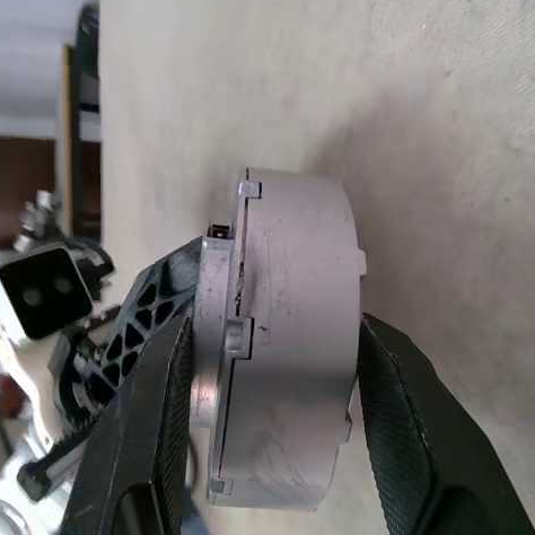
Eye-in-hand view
- The drum at <289, 309> less wide than 5 centimetres? Return a boolean.
= True
- Figure out the length of the drum at <289, 309>. Use cm. Roughly is fine.
= 8
